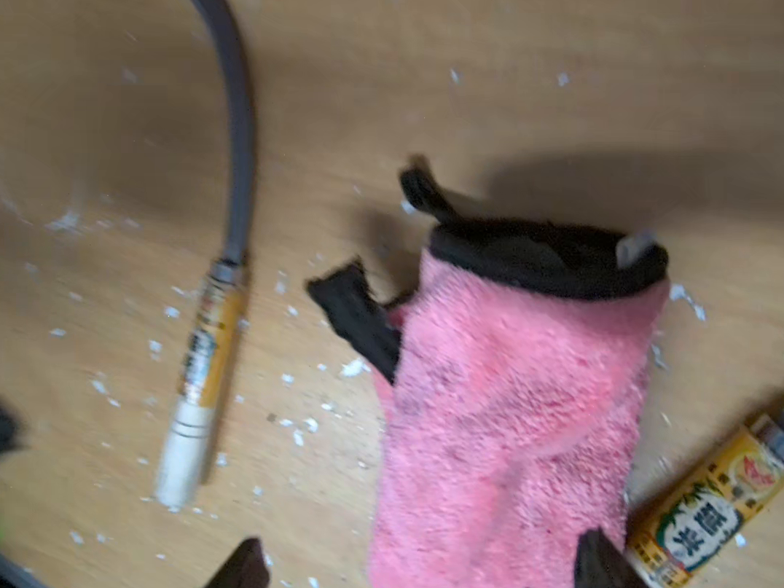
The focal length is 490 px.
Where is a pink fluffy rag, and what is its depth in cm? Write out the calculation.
Location: (514, 401)
Endpoints: (387, 423), (633, 454)
Apparent size = sqrt((633 - 387)^2 + (454 - 423)^2) = 248 px
True size: about 8.9 cm
Distance = focal length * true size / apparent size = 490 * 8.9 / 248 = 17.6 cm
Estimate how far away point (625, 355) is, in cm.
15.3
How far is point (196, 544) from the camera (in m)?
0.301
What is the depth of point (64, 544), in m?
0.351
